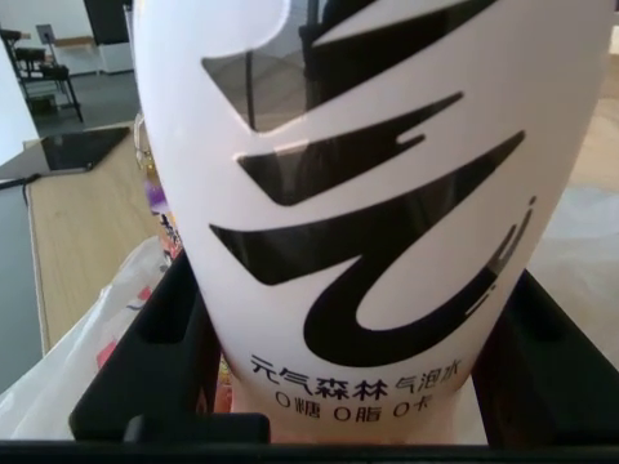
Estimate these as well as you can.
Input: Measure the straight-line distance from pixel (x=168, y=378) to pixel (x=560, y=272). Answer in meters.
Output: 0.306 meters
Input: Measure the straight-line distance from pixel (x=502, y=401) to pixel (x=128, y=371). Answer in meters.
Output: 0.072 meters
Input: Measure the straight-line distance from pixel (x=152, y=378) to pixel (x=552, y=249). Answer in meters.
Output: 0.307 meters
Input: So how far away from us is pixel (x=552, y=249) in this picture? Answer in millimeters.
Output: 303 millimeters
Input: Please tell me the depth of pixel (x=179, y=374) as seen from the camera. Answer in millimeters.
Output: 73 millimeters
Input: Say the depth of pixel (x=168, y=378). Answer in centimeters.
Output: 7.3 centimeters
